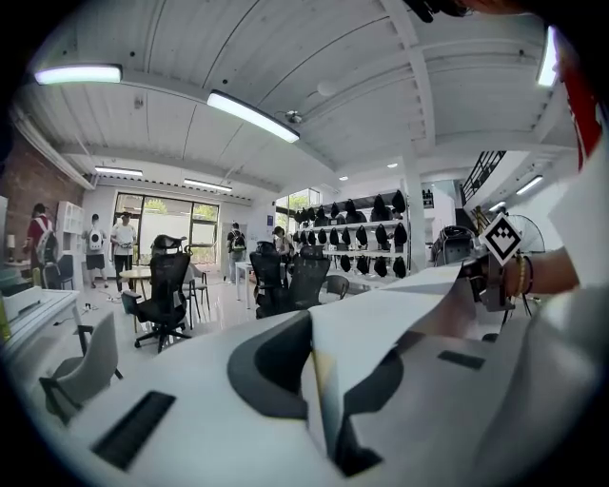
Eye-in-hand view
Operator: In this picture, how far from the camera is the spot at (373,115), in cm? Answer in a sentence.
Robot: The range from the camera to the spot at (373,115) is 148.2 cm.
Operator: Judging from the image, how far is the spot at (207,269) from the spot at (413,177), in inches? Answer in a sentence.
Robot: The estimated distance from the spot at (413,177) to the spot at (207,269) is 215.0 in.
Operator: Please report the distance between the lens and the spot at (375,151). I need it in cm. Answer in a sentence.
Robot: The camera is separated from the spot at (375,151) by 226.3 cm.
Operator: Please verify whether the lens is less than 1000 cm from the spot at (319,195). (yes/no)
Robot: Yes.
